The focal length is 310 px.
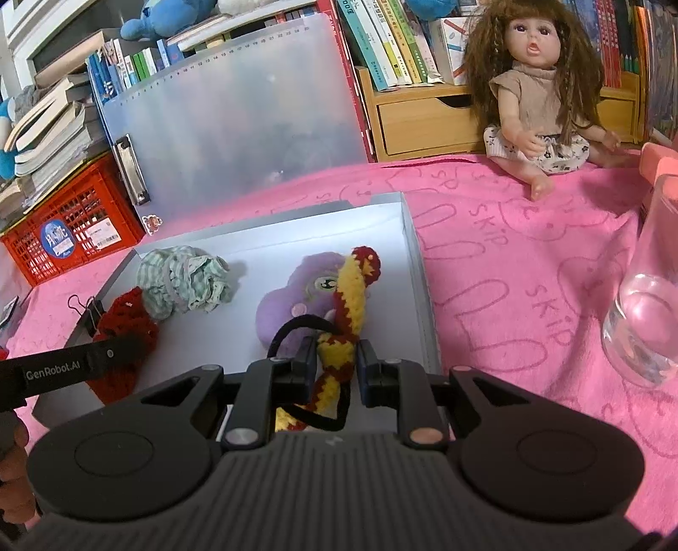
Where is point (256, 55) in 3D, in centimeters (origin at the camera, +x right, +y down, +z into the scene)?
(-9.5, -25.6, 30.8)

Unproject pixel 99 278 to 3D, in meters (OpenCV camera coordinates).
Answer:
(-0.340, 0.013, 0.364)

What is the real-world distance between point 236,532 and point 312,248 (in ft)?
0.804

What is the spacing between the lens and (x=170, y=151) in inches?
14.02

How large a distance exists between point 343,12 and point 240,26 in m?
0.136

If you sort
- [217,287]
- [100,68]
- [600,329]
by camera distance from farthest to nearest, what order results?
1. [100,68]
2. [217,287]
3. [600,329]

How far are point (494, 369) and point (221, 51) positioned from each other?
41.9 centimetres

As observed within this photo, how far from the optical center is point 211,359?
20.4 centimetres

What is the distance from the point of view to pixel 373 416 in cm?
13.6

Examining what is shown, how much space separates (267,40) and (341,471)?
40.5 cm

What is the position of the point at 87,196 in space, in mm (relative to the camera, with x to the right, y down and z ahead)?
(-381, -112, 365)

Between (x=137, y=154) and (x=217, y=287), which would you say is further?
(x=137, y=154)

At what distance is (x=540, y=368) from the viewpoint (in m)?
0.145

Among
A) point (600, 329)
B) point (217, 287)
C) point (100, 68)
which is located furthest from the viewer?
point (100, 68)

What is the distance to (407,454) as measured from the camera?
5.0 centimetres

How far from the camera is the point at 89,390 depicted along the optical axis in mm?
196

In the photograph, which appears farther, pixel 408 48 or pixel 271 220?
pixel 408 48

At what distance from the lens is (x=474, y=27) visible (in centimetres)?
27.6

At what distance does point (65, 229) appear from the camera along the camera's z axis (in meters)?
0.394

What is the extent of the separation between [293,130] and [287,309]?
0.278 metres

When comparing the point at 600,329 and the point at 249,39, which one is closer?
the point at 600,329

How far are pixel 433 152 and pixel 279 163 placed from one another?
20.1 cm

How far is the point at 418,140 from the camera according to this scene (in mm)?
377
